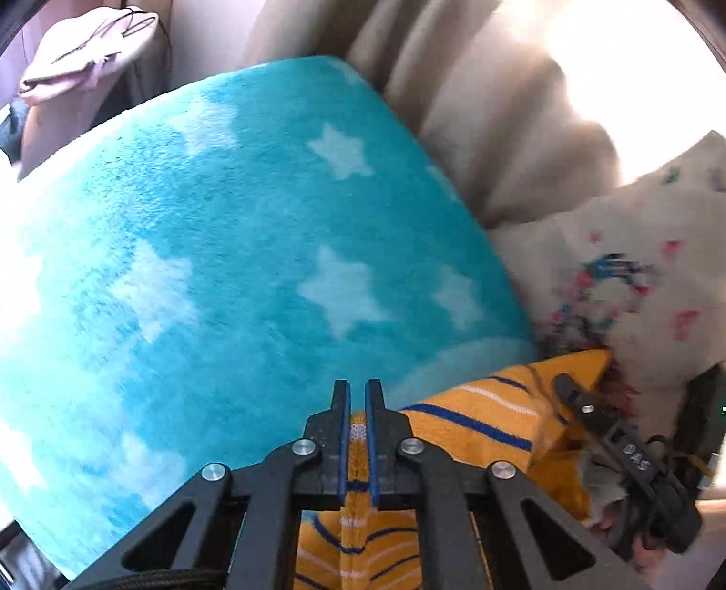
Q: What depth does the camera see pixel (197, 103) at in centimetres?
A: about 17.0 cm
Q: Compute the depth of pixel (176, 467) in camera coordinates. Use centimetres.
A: about 12.9 cm
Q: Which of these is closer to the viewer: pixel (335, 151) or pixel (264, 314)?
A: pixel (264, 314)
